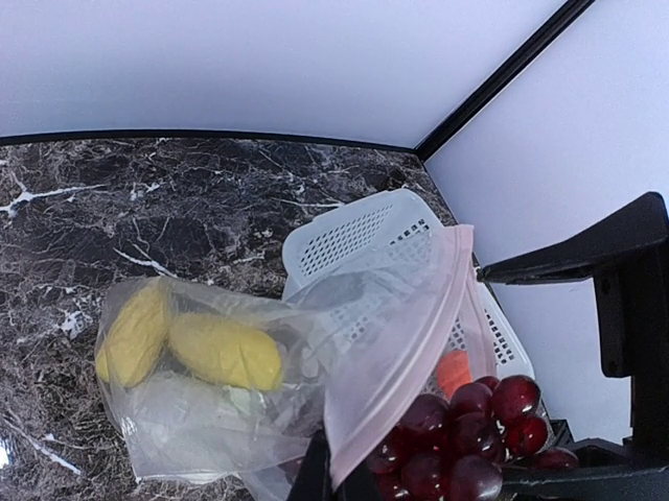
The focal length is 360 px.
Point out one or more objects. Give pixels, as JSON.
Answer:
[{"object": "pinkish zipper", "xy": [428, 350]}]

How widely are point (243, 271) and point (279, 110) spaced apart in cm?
28.8

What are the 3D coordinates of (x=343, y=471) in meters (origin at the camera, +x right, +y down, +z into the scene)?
(0.004, 0.048, 0.068)

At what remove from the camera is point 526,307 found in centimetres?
69.7

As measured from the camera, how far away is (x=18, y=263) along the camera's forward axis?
0.271m

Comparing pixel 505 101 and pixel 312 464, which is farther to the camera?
pixel 505 101

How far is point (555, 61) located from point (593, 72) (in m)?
0.087

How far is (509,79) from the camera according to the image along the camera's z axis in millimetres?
651

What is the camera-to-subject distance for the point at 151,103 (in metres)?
0.423

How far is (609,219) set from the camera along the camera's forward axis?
102 mm

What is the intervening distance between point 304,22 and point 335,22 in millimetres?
46

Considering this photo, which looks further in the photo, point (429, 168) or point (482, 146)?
point (429, 168)

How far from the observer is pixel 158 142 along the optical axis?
43.7 cm

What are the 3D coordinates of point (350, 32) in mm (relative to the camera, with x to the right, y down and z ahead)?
(37, -319, 455)

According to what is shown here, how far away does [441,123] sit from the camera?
775 mm

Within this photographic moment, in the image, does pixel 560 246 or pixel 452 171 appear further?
pixel 452 171

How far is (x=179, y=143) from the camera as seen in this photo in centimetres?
45.5

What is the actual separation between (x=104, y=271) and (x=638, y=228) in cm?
41.2
